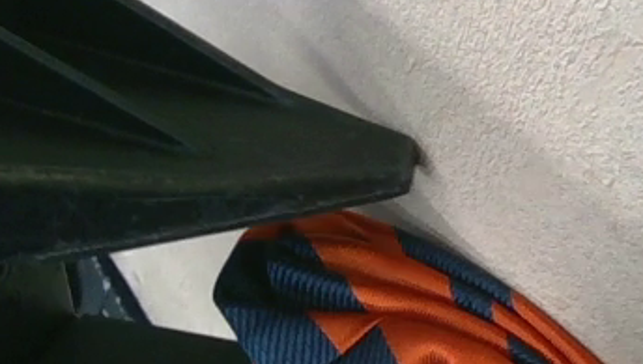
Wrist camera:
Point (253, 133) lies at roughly 14.9 cm from the camera.
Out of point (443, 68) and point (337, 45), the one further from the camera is point (337, 45).
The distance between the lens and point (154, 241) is 13.5 cm.
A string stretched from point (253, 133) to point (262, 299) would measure 3.3 cm.
